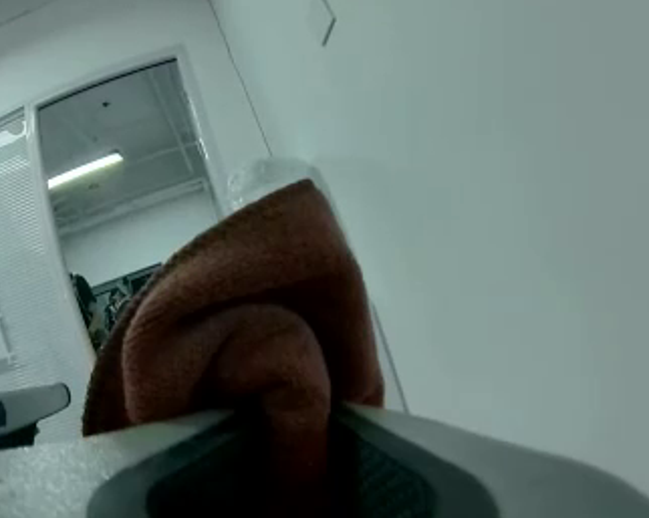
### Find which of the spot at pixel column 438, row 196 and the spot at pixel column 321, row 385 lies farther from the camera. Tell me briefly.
Probably the spot at pixel column 438, row 196.

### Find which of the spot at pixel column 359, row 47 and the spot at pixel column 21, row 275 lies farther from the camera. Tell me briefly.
Probably the spot at pixel column 21, row 275.

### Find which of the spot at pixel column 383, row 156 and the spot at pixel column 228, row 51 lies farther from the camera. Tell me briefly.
Probably the spot at pixel column 228, row 51.

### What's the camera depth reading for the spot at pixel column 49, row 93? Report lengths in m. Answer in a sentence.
I'd say 1.130 m.

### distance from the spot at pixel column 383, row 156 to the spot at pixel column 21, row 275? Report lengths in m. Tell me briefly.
Around 1.716 m, point to point.

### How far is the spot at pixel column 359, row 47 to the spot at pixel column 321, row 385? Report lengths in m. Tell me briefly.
About 0.557 m, straight-line.

